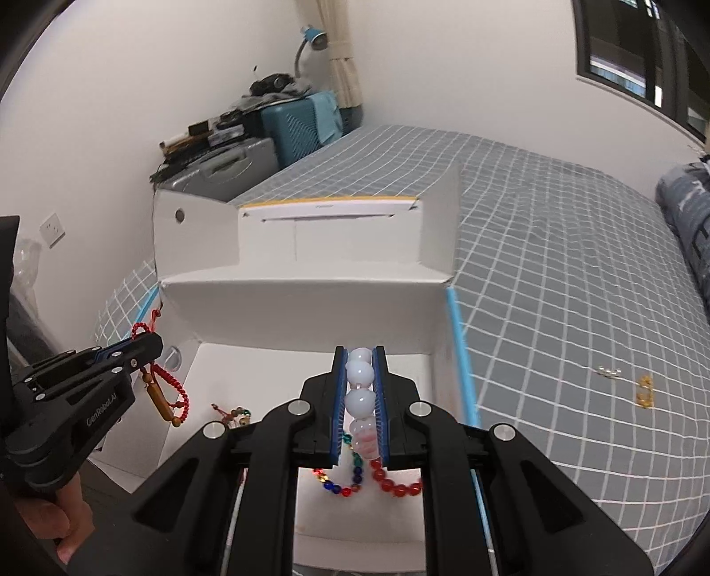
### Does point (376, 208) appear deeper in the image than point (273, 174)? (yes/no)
no

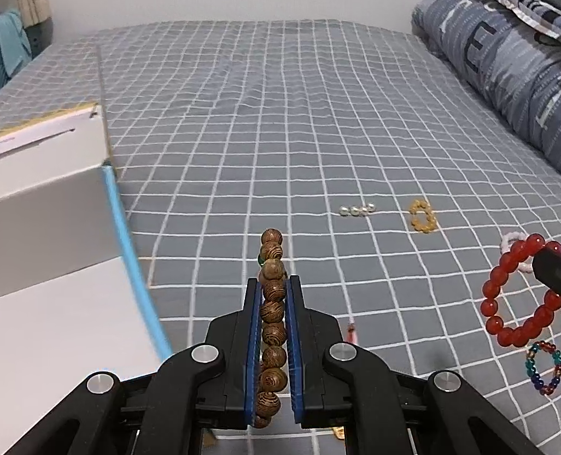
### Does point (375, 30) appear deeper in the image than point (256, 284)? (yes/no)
yes

